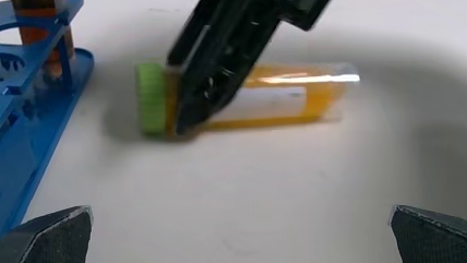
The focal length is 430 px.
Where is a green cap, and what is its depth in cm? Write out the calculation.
Location: (150, 72)
Edge pixels: (151, 62), (151, 133)
Apparent size = 133 - 62 = 71 px
Actual size ≈ 3.6 cm
Distance from the camera = focal length × actual size / apparent size = 430 × 3.6 / 71 = 21.8 cm
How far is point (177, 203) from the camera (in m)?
0.188
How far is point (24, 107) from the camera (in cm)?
21.4
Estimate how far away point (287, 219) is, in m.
0.183
